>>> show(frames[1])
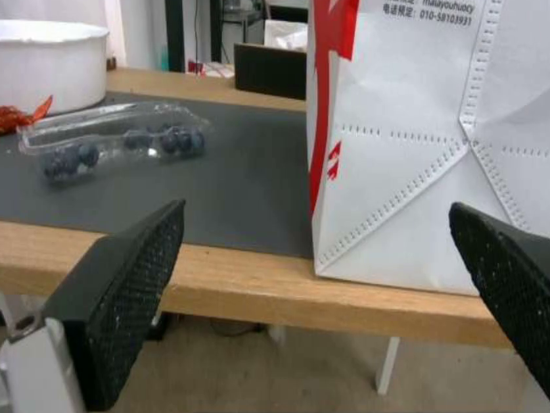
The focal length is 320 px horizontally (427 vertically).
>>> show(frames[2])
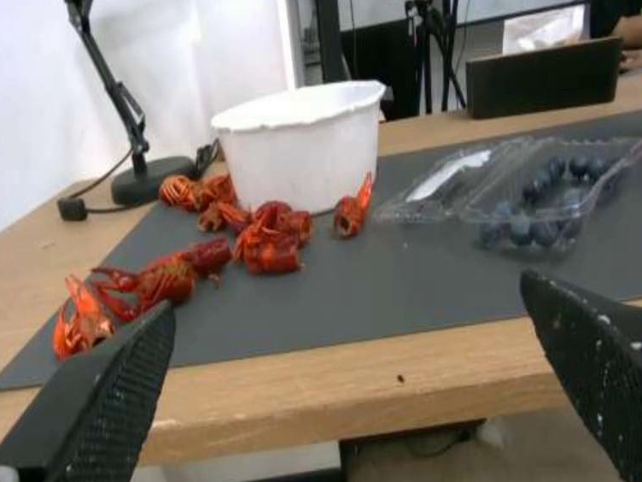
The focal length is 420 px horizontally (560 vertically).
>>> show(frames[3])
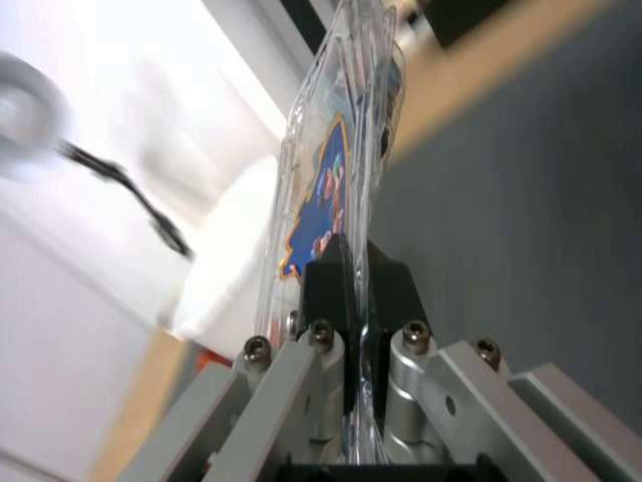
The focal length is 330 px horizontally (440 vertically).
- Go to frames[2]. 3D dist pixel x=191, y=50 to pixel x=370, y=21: 2.168 m
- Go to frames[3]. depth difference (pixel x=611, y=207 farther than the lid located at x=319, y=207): 0.083 m
